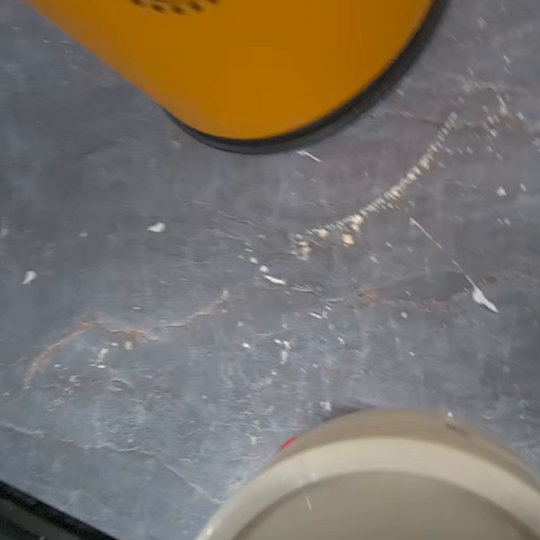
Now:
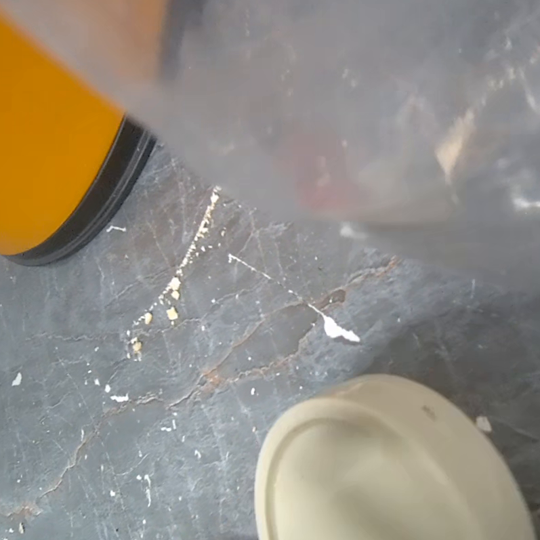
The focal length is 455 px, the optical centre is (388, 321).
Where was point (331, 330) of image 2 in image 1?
[478, 298]
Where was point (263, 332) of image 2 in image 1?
[424, 280]
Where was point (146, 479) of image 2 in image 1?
[285, 344]
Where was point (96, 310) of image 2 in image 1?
[269, 207]
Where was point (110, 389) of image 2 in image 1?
[266, 270]
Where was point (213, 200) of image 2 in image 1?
[410, 177]
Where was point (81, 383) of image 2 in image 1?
[235, 255]
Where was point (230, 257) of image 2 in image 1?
[411, 221]
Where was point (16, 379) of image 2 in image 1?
[156, 227]
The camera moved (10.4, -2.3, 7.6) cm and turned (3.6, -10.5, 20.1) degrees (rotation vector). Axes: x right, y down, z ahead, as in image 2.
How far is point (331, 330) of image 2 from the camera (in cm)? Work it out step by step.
In image 1: (478, 298)
Lens distortion: small
With the camera's turn undone = (478, 298) rotated by (-3.6, 10.5, -20.1) degrees = (557, 280)
Parallax in x = 557 − 331 = 226 px
Pixels from centre = 557 − 388 = 169 px
Depth = (focal length × move right − pixels from centre × move ahead) ÷ parallax = (455 × 10.4 − 169 × 7.6) ÷ 226 = (4732 − 1284.4) ÷ 226 = 3447.6 ÷ 226 = 15.3 cm
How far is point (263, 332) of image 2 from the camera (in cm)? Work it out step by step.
In image 1: (424, 280)
Lens distortion: small
With the camera's turn undone = (424, 280) rotated by (-3.6, 10.5, -20.1) degrees = (496, 283)
Parallax in x = 496 − 263 = 233 px
Pixels from centre = 496 − 388 = 108 px
Depth = (focal length × move right − pixels from centre × move ahead) ÷ parallax = (455 × 10.4 − 108 × 7.6) ÷ 233 = (4732 − 820.8) ÷ 233 = 3911.2 ÷ 233 = 16.8 cm
